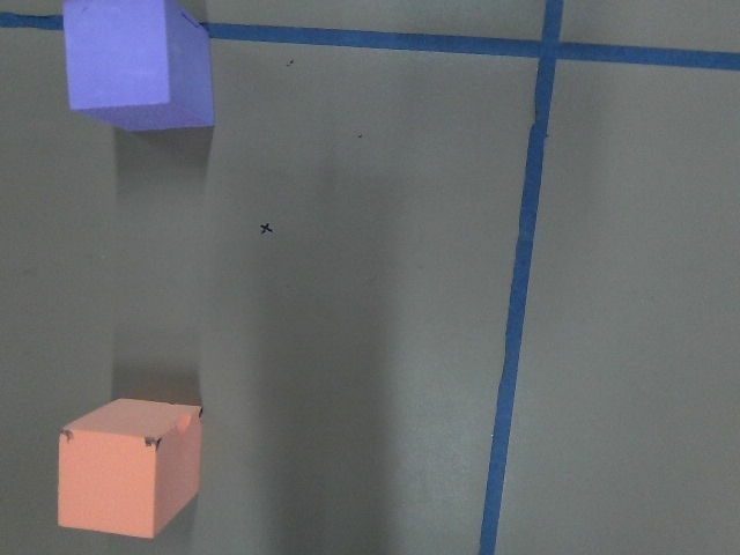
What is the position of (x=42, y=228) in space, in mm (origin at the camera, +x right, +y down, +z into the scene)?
(-227, -33, 368)

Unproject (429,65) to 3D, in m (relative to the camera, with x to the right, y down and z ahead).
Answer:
(0.036, -0.131, 0.333)

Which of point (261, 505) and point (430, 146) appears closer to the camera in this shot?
point (430, 146)

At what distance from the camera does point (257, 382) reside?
358mm

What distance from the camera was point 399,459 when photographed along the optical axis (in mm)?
351

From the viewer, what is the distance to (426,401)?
34.6 cm

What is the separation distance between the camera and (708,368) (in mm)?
327

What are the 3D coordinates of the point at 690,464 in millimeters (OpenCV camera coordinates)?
(199, 117, 332)

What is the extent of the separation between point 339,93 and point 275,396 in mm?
202

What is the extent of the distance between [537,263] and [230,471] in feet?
0.81

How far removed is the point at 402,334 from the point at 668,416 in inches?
6.78

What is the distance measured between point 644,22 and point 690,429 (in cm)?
25.0

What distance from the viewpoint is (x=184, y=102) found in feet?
1.01

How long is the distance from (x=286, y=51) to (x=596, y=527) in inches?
14.29

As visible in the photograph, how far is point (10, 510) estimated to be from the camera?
38.4 centimetres

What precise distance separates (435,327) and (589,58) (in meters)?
0.19

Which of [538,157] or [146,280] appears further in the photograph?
[146,280]

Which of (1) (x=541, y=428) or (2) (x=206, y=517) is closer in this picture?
(1) (x=541, y=428)

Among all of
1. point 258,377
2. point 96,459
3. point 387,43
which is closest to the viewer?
point 96,459

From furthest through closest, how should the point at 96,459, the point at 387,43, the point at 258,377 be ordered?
the point at 258,377, the point at 387,43, the point at 96,459

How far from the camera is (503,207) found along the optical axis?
0.33m

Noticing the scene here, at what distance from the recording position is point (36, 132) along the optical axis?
364 mm

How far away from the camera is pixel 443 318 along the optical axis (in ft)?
1.12
